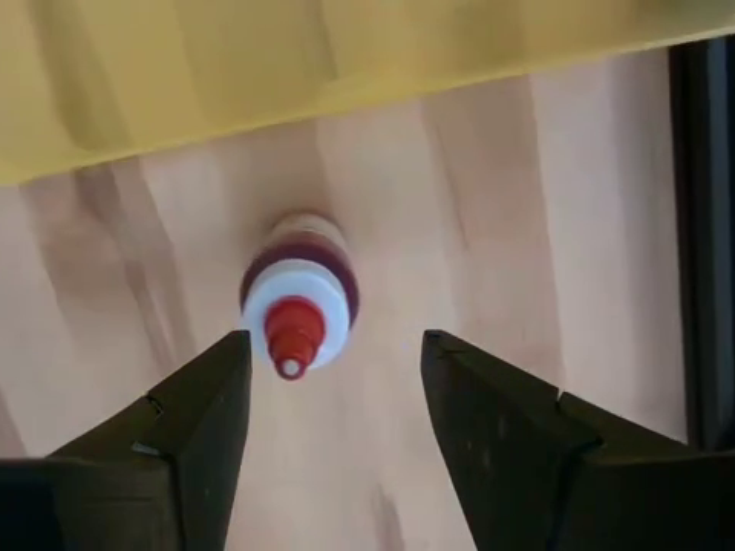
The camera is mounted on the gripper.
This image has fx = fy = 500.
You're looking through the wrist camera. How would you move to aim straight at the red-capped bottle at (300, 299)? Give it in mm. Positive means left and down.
+10, -7
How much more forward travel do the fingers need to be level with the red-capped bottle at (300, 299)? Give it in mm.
16
